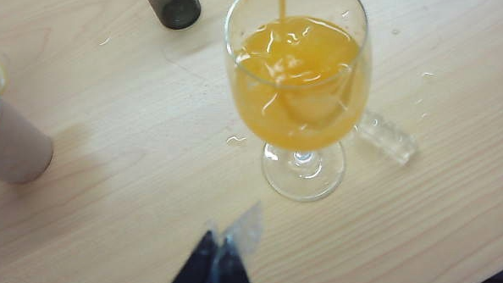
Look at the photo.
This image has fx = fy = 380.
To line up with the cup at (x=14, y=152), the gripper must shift left.
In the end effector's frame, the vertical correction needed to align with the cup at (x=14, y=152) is 12.6 cm down.
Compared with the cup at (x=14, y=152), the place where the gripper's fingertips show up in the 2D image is lower.
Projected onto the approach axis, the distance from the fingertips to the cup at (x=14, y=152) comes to 20.0 cm.
